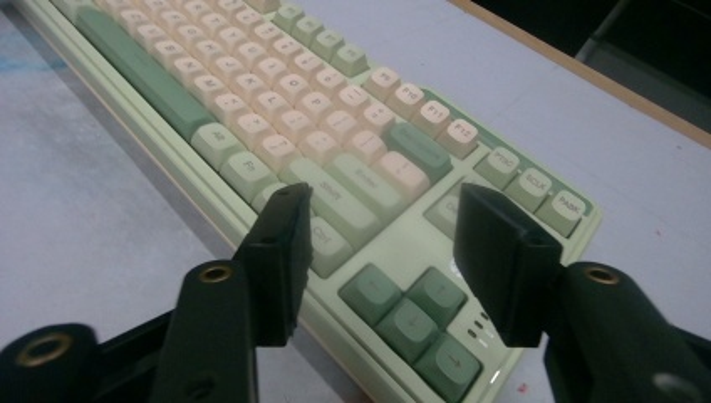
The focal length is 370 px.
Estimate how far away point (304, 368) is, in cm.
14.2
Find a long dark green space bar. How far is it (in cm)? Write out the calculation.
Location: (138, 68)
Opposite edges: (129, 82), (151, 59)
Size in pixels = √((151 - 129)² + (82 - 59)²) = 32 px
True size ≈ 1.7 cm
Distance from the camera = focal length × true size / size in pixels = 370 × 1.7 / 32 = 19.7 cm
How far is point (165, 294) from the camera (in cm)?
14.7
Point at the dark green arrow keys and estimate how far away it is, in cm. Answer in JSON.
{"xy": [411, 323], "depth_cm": 13.2}
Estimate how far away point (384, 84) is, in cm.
21.3
